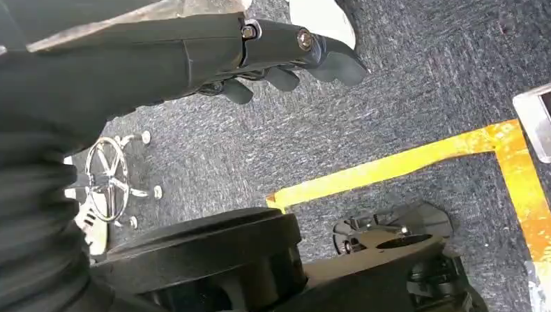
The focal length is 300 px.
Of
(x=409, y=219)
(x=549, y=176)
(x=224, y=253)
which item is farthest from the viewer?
(x=409, y=219)

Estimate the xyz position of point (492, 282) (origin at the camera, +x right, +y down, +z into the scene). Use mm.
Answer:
(354, 206, 475)

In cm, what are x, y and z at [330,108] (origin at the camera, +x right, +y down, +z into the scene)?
(11.8, -10.2, 64.3)

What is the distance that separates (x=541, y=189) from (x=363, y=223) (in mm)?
288

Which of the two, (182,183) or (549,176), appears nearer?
(549,176)

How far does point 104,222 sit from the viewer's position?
3.669ft

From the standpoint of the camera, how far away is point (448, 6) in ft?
1.672

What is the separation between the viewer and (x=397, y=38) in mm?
559

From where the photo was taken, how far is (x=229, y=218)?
13.9 centimetres

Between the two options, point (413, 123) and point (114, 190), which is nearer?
point (413, 123)

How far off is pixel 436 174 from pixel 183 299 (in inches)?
20.26

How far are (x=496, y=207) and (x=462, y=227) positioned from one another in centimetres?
6.2

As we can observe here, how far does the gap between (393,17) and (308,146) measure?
309 mm

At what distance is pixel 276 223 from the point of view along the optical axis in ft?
0.466

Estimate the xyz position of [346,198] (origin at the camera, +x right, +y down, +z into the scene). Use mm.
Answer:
(150, 89, 623)

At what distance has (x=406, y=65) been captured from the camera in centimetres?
55.1

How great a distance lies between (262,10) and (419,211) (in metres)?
0.585

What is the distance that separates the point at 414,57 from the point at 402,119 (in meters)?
0.116

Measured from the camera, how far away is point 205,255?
123 mm

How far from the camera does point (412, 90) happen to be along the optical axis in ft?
1.788

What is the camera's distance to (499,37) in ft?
1.540

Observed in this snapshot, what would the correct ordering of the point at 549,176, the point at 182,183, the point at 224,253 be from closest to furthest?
the point at 224,253
the point at 549,176
the point at 182,183

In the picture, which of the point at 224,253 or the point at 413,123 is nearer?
the point at 224,253
